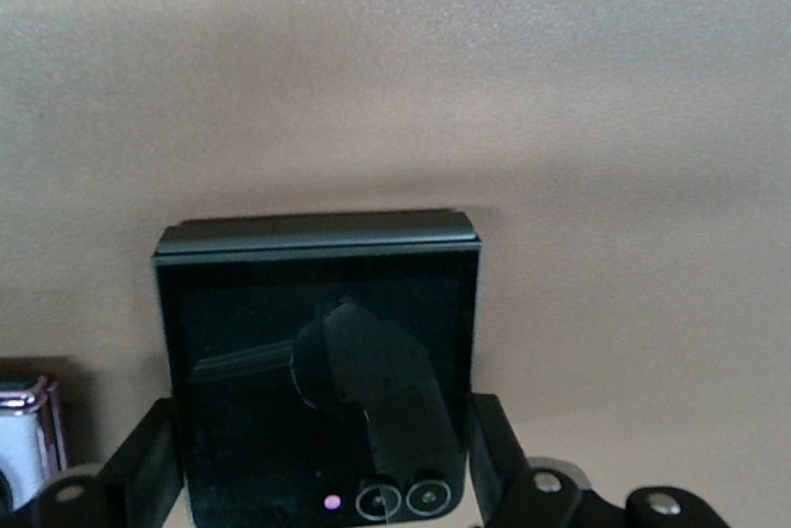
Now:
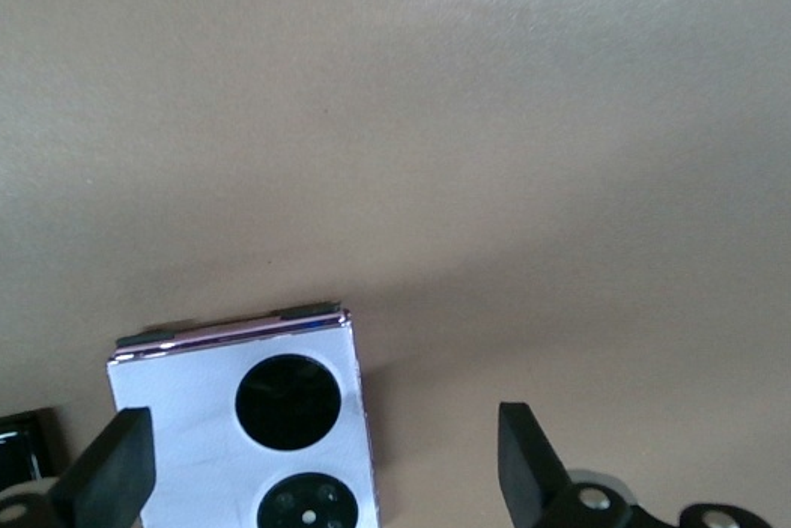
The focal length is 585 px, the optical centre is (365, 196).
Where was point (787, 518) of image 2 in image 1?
out of view
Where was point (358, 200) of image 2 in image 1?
[82, 242]
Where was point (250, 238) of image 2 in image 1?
out of view
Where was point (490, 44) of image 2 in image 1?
[295, 58]
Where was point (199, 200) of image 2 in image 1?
out of view
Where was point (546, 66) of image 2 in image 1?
[372, 103]
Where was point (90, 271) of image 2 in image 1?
out of view
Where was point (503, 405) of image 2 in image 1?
on the gripper
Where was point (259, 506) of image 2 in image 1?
out of view
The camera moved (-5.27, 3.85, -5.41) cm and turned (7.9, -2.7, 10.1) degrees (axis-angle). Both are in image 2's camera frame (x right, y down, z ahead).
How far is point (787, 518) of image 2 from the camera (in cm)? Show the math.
In image 1: out of view, so can't triangulate
Estimated depth: about 22.3 cm
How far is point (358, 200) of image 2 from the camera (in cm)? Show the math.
In image 1: (82, 242)
Lens distortion: small
Without the rotation = (82, 242) rotated by (-7.9, 2.7, -10.1) degrees = (128, 370)
Disparity in x = 128 - 358 = -230 px
Pixels from centre = 128 - 365 = -237 px
Depth = (focal length * move right - pixels from centre * move ahead) / disparity = (585 * (-5.27) - (-237) * (-5.41)) / (-230) = (-3082.95 - 1282.17) / (-230) = -4365.12 / (-230) = 19.0 cm
